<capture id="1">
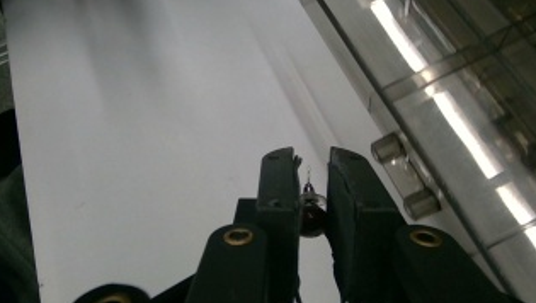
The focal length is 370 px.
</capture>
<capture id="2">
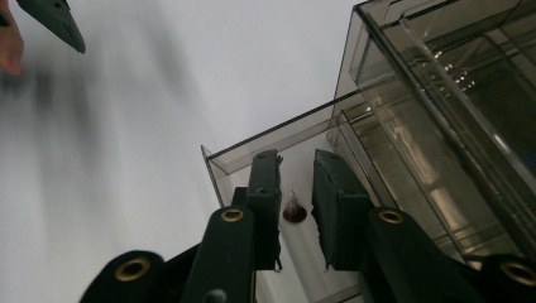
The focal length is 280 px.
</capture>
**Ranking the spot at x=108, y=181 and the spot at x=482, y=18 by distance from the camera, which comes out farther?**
The spot at x=108, y=181 is the farther one.

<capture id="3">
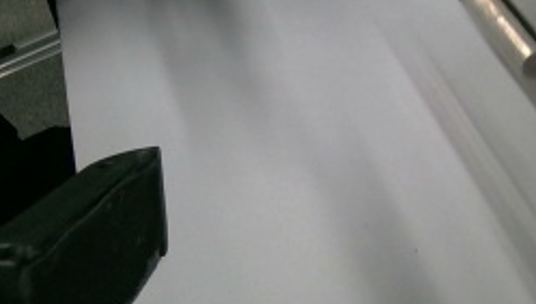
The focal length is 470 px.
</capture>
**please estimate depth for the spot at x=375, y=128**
Roughly 208 mm.

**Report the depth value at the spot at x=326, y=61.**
Approximately 231 mm.

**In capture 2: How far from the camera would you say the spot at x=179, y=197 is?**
About 183 mm.

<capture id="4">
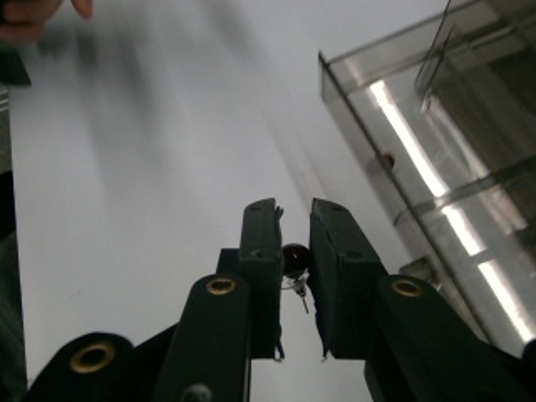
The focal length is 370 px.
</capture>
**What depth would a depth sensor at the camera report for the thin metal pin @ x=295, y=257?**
The thin metal pin @ x=295, y=257 sits about 92 mm away.

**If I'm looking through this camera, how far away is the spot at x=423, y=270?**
Looks like 135 mm.

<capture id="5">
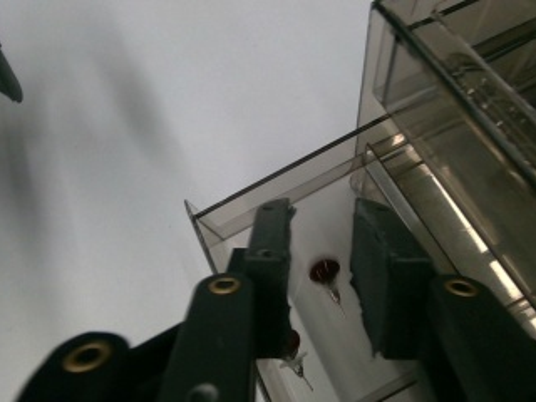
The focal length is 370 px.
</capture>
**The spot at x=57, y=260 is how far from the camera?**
It's 195 mm away.

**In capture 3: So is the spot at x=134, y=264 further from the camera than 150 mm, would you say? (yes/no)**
no

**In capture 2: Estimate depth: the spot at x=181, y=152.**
About 195 mm.

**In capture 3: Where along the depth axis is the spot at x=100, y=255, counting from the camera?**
Roughly 68 mm from the viewpoint.

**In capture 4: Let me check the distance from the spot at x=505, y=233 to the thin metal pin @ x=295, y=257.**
Approximately 146 mm.

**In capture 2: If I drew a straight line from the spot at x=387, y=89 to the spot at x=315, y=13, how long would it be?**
They're about 162 mm apart.

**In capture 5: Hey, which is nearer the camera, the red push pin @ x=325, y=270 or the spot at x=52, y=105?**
The red push pin @ x=325, y=270.

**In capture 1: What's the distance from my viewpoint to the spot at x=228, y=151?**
212 mm, roughly.

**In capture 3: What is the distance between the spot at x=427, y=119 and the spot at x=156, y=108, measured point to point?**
Around 137 mm.

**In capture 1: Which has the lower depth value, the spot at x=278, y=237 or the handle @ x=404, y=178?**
The spot at x=278, y=237 is nearer.

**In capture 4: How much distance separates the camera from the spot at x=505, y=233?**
About 186 mm from the camera.

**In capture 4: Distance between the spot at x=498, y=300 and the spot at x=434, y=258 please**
Estimated: 73 mm.

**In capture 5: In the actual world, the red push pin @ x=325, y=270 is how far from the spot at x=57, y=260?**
Best guess: 139 mm.

